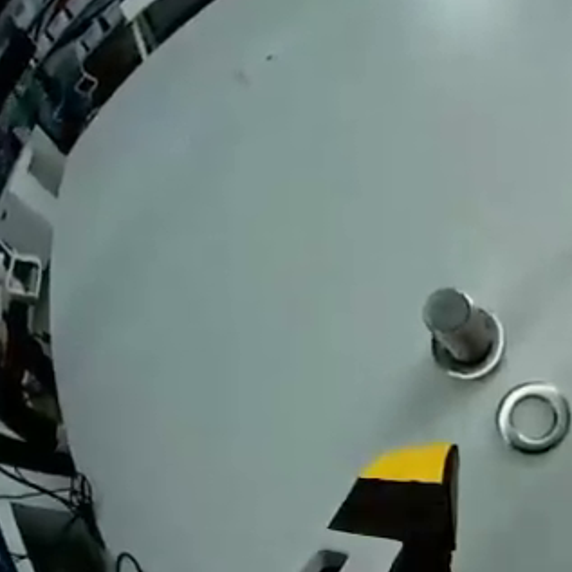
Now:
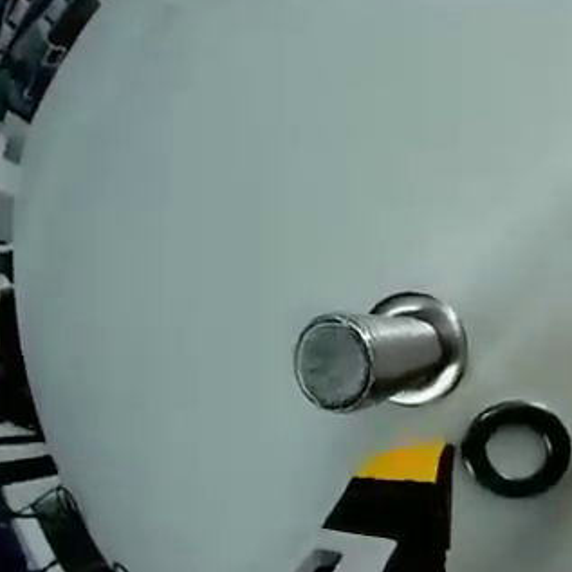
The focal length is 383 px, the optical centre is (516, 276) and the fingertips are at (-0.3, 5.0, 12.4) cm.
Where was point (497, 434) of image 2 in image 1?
[521, 407]
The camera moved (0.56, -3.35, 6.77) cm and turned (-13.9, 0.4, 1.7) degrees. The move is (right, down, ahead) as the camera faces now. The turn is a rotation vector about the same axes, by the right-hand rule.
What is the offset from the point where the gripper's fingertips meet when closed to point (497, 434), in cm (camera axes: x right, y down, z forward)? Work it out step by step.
Match in image 1: (521, 407)
Lens distortion: small
With the camera's turn undone = (521, 407) rotated by (13.9, -0.4, -1.7) degrees = (520, 309)
Parallax in y = 309 - 434 = -125 px
Pixels from centre = 309 - 276 = 33 px
Depth = (focal length * move down - pixels from centre * move ahead) / parallax = (383 * (-3.35) - 33 * 6.77) / (-125) = (-1283.05 - 223.41) / (-125) = -1506.46 / (-125) = 12.1 cm
Right of the camera ~ -0.6 cm
Down from the camera ~ 5.3 cm
Offset = (right, down, depth) - fingertips = (-0.6, 5.3, 12.1) - (-0.3, 5.0, 12.4) = (-0.3, 0.3, -0.3) cm
Would closing now pinch that exact spot? yes
